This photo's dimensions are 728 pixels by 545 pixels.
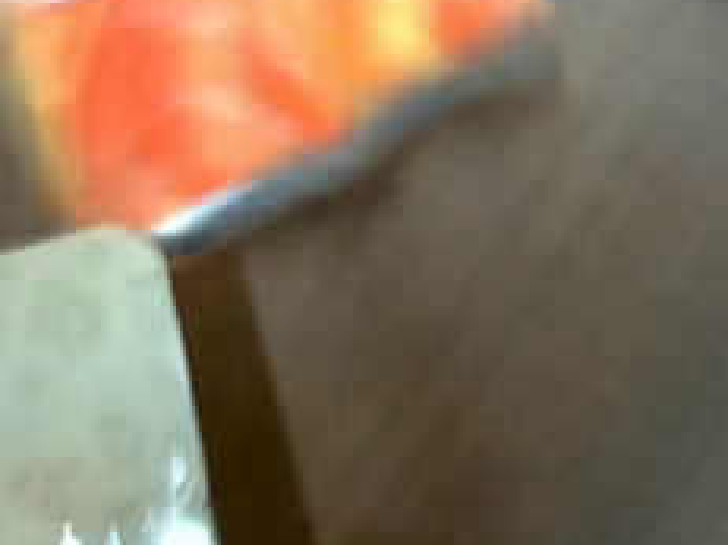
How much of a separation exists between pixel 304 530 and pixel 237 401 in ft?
0.057

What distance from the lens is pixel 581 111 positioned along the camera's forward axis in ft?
0.373

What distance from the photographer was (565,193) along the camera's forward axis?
0.376ft

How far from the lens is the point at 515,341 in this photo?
117mm

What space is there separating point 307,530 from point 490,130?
52 millimetres

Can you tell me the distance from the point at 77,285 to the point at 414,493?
4.7 cm

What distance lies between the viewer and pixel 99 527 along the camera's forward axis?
3.78 inches

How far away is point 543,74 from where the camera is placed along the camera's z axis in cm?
11.4

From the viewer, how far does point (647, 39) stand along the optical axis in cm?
11.2

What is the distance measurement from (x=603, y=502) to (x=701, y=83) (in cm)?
4.8

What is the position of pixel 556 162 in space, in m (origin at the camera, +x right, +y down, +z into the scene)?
(0.021, -0.012, 0.115)

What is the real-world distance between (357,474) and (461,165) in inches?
1.51

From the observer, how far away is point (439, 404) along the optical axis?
0.391 feet

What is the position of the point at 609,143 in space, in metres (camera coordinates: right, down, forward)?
(0.027, -0.014, 0.113)

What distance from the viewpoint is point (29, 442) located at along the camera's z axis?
0.324 ft

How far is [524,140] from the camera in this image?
11.5cm

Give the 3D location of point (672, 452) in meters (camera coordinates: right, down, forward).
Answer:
(0.034, 0.020, 0.115)

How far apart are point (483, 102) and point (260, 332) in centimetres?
3.7
